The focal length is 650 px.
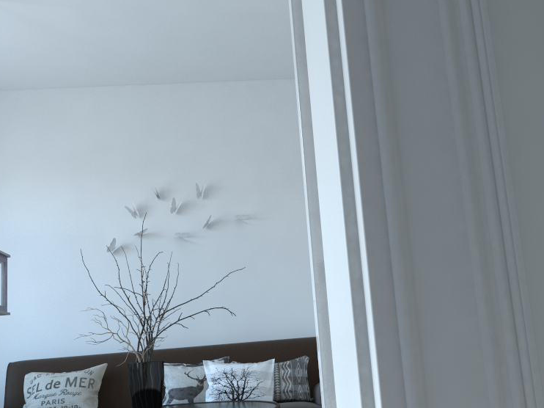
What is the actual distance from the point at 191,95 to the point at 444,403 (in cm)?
452

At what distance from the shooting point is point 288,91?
504 centimetres

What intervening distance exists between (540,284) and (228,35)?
12.5 ft

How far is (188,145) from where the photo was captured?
16.1ft

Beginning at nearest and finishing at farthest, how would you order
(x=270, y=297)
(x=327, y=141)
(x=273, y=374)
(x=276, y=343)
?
(x=327, y=141) → (x=273, y=374) → (x=276, y=343) → (x=270, y=297)

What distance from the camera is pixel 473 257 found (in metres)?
0.70

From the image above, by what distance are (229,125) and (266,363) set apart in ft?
6.03

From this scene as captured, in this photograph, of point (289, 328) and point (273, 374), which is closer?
point (273, 374)

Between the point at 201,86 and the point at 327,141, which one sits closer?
the point at 327,141

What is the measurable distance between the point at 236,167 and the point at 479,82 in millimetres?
4176

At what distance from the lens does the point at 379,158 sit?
730 millimetres

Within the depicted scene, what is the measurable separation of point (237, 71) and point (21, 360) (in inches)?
98.8

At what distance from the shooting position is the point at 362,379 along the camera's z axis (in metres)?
0.71

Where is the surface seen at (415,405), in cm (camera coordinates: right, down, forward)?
(15, 21, 66)

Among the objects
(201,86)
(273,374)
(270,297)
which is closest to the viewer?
(273,374)

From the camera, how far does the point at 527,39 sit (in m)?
0.82

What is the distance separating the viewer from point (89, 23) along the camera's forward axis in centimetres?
406

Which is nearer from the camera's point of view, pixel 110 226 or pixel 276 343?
pixel 276 343

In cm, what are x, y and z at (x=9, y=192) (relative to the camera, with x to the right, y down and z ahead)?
(-188, -8, 479)

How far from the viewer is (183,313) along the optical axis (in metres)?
4.64

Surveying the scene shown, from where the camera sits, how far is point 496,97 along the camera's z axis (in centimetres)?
74

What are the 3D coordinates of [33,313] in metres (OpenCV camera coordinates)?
(-1.66, 0.77, 4.61)

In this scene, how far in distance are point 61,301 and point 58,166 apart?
99 cm
